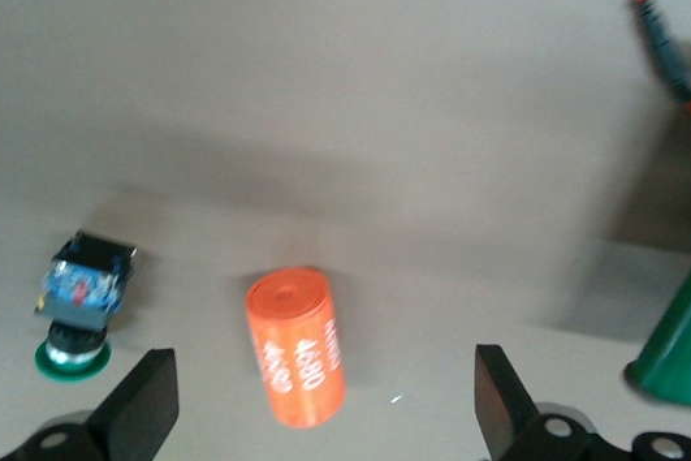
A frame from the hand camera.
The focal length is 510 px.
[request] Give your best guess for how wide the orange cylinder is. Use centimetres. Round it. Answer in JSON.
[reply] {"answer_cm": 5}
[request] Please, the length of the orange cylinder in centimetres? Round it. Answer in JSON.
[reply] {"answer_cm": 9}
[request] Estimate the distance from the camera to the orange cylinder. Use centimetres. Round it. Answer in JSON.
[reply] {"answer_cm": 27}
